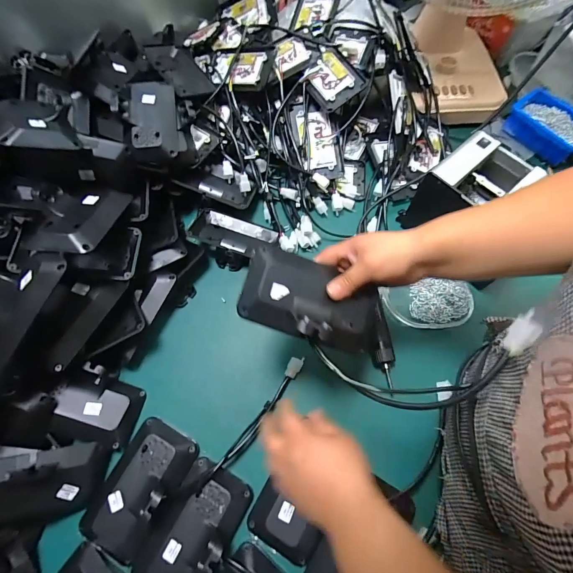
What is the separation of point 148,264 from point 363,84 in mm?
499

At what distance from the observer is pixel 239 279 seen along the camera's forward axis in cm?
58.9

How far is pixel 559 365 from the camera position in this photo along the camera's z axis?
240 millimetres

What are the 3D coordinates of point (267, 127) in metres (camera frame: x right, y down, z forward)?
(-0.037, -0.314, 0.659)

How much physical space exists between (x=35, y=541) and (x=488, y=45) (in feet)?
4.085

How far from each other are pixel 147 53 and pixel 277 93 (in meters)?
0.266

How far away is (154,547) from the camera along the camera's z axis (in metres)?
0.418

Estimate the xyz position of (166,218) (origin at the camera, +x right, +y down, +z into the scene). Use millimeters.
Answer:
(-214, -121, 595)

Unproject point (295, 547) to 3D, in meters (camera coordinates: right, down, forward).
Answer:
(0.011, 0.319, 0.408)

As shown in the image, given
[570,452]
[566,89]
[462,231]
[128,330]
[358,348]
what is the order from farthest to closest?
[566,89] > [128,330] > [358,348] > [462,231] > [570,452]

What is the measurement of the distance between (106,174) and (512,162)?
62.4cm

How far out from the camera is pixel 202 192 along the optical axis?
24.07 inches

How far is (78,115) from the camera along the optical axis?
56.8 centimetres

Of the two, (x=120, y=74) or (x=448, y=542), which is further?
(x=120, y=74)

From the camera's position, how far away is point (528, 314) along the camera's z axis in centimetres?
28.5

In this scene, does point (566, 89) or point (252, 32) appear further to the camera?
point (566, 89)

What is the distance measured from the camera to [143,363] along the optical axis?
0.535 m

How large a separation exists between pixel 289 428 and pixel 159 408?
0.245 m

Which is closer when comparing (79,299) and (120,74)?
(79,299)

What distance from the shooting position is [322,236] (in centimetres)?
61.0

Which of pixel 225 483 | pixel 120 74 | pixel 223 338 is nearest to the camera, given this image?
pixel 225 483

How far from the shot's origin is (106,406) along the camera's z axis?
0.478m

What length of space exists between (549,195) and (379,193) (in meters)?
0.332
